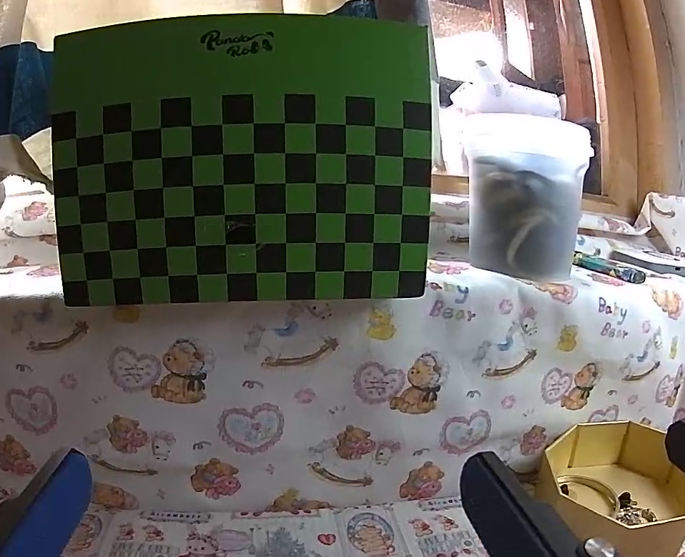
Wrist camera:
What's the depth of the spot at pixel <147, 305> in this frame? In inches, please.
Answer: approx. 7.9 inches
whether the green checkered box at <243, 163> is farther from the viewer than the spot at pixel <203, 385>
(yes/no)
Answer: no
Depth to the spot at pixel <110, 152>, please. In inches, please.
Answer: approx. 6.4 inches
